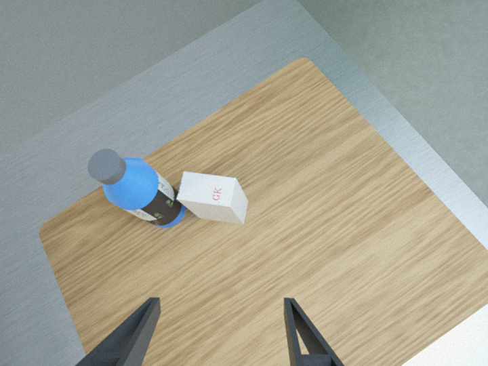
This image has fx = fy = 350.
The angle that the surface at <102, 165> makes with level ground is 0 degrees.
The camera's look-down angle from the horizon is 69 degrees.
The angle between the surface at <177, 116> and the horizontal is 0 degrees.
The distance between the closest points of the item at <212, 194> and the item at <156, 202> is 2.1 centimetres.
